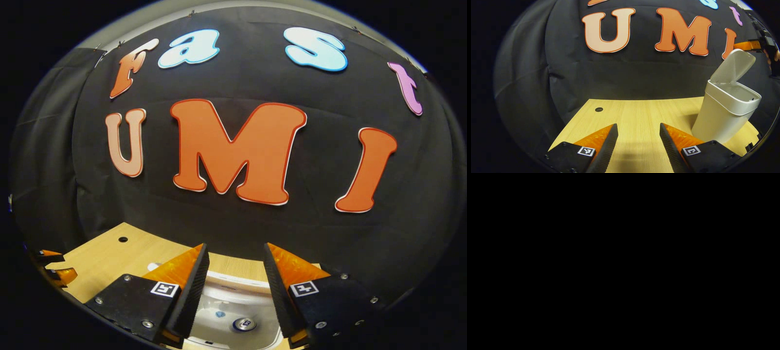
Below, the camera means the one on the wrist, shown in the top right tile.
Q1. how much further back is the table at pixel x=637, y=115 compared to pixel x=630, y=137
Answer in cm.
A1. approx. 13.9 cm

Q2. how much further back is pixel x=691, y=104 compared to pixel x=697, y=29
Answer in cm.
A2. approx. 21.8 cm

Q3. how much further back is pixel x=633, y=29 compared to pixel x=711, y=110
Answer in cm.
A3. approx. 19.3 cm

